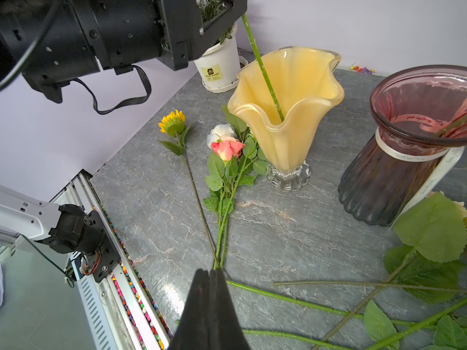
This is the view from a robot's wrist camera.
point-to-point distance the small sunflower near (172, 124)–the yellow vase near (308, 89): 0.394 m
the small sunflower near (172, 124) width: 0.082 m
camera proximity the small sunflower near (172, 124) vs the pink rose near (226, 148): the pink rose
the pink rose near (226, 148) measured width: 0.051 m
